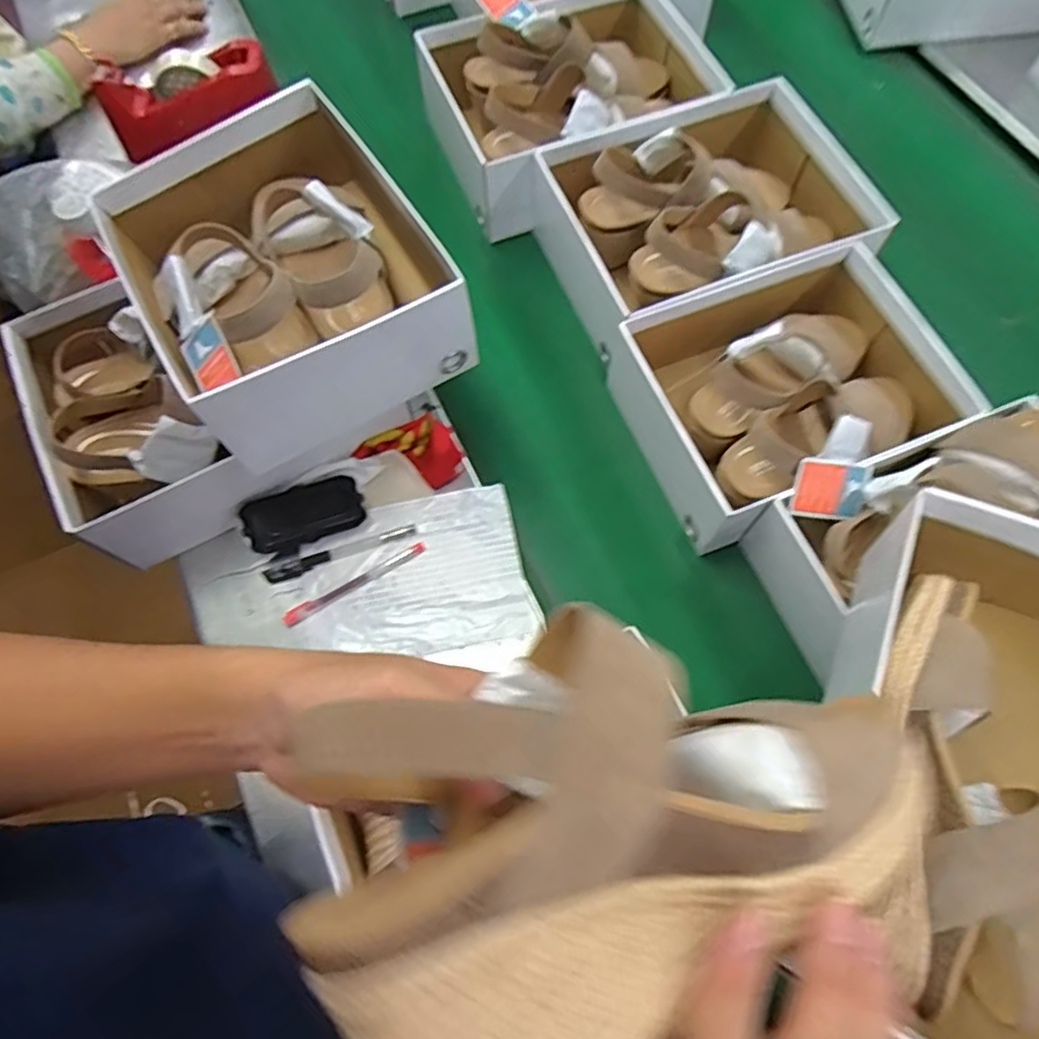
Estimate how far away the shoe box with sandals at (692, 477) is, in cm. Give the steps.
Edges: (641, 453), (916, 308)
True span ≈ 29.7 cm
Span in pixels = √((916 - 641)² + (453 - 308)²) = 311 px
Focal length ≈ 650 px
Depth = focal length × true span / span in pixels = 650 × 29.7 / 311 = 62.1 cm
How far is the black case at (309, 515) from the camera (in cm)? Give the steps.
Edges: (245, 536), (363, 497)
True span ≈ 11.7 cm
Span in pixels = √((363 - 245)² + (536 - 497)²) = 124 px
Depth = focal length × true span / span in pixels = 650 × 11.7 / 124 = 61.3 cm
